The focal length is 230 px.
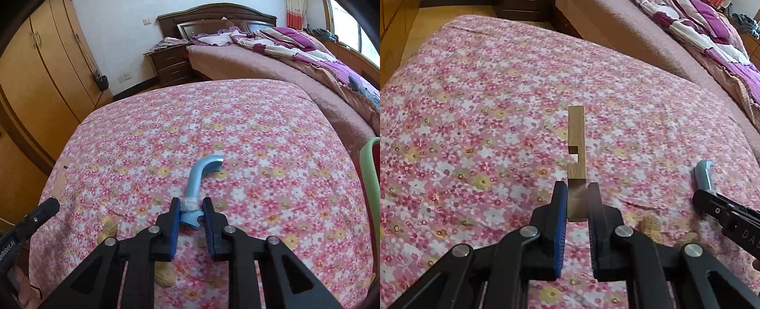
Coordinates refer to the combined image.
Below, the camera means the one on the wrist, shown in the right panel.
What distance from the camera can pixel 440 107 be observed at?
17.7 cm

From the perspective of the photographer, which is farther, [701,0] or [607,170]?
[701,0]

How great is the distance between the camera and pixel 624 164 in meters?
0.21

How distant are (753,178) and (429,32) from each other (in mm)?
1691

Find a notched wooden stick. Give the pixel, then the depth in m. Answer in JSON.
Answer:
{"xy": [576, 145], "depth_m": 0.135}

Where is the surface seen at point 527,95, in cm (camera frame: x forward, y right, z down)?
(22.0, -4.4, -6.0)

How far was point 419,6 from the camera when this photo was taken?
1.18 m

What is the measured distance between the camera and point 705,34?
4.131 feet

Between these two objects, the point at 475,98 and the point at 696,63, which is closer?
the point at 475,98

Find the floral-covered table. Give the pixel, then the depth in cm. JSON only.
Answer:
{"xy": [454, 108], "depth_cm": 18.0}

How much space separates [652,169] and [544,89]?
0.461 ft

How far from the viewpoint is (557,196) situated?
10.7 centimetres

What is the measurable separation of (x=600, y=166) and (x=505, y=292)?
0.502 ft

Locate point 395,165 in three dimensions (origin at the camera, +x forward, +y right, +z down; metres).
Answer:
(0.132, -0.132, 0.012)

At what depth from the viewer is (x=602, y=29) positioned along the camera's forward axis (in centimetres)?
107.9

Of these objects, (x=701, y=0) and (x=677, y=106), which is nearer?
(x=677, y=106)

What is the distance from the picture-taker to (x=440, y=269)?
58mm

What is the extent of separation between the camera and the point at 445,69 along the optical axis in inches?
7.95

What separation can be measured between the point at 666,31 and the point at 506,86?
1192 millimetres

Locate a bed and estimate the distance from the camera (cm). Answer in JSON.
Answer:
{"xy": [655, 28], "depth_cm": 100.1}
